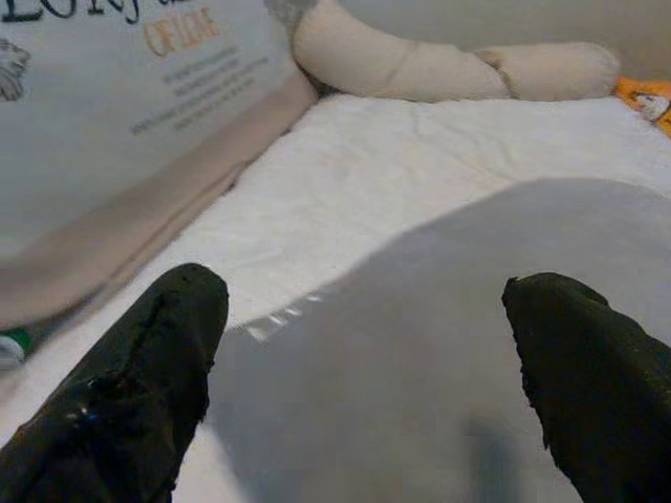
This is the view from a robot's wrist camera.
The point at [542, 415] appears at a camera distance of 8.6 centimetres.
The estimated depth of the point at [214, 209] from the camera is 57.4 centimetres.
Along the camera's viewing axis, the point at [351, 209] is 56.5 centimetres out.
When the point at [520, 315] and the point at [112, 201] are compared by distance to the camera, the closer is the point at [520, 315].
From the lens, the point at [549, 110] is about 84.6 centimetres away.
A string stretched from the point at [112, 201] to the point at [520, 315] would measure 47.3 centimetres.
The depth of the point at [323, 179] is 63.8 centimetres.
